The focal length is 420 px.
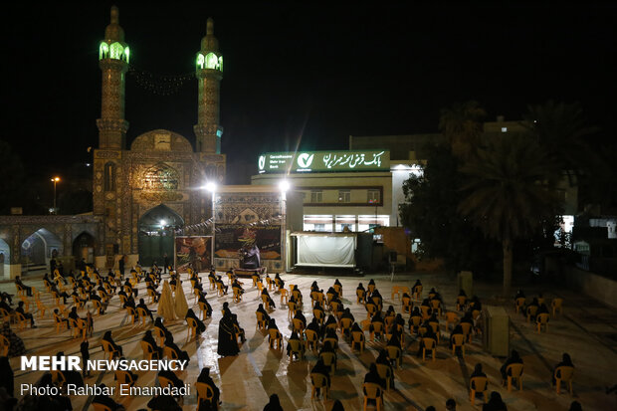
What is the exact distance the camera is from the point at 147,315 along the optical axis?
49.5 ft

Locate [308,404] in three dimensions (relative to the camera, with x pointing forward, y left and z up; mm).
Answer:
(8758, -10, -4178)

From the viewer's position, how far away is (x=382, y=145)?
51.0 m

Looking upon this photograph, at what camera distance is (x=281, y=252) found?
27.7 meters

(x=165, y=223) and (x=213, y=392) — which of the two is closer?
(x=213, y=392)

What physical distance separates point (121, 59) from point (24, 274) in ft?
55.2

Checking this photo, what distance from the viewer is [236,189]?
28.5 metres

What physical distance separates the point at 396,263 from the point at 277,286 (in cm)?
1152

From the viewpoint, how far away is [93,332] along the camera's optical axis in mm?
14180

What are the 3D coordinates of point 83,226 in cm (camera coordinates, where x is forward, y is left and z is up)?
(2981, 1611, -149)

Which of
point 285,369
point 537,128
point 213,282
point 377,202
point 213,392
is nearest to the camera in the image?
point 213,392

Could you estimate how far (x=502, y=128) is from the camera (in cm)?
4731

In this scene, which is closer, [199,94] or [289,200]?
[289,200]

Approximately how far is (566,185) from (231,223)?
3366cm

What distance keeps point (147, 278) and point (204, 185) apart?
1319 cm

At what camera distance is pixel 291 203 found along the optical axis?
95.2 feet

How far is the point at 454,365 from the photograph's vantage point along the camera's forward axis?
1099 cm

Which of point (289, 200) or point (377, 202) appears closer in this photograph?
point (289, 200)

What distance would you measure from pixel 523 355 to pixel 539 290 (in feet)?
40.5

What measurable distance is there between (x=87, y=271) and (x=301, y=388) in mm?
18733

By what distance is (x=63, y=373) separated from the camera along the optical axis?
8680 millimetres

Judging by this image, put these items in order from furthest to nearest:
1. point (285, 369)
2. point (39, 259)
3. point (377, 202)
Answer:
1. point (377, 202)
2. point (39, 259)
3. point (285, 369)

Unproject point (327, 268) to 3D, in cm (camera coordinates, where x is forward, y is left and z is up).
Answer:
(2756, -128, -414)
